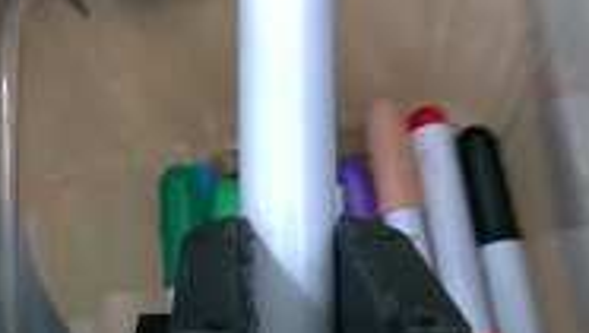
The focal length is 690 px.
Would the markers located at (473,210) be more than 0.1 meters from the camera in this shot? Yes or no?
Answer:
Yes
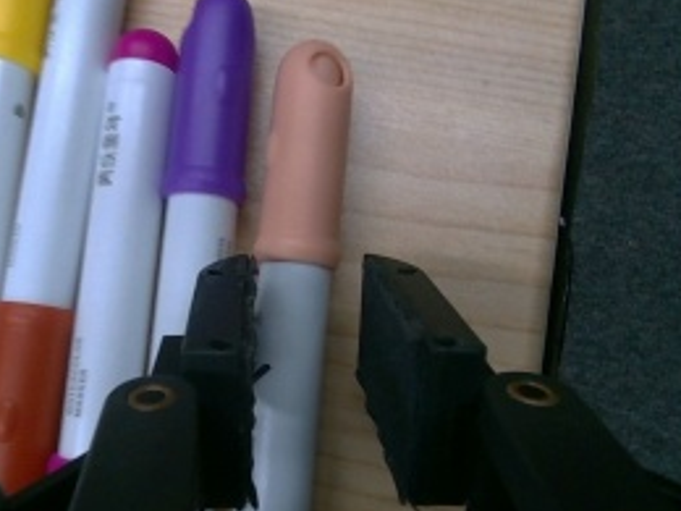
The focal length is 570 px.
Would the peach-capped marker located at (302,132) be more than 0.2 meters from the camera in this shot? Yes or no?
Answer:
No
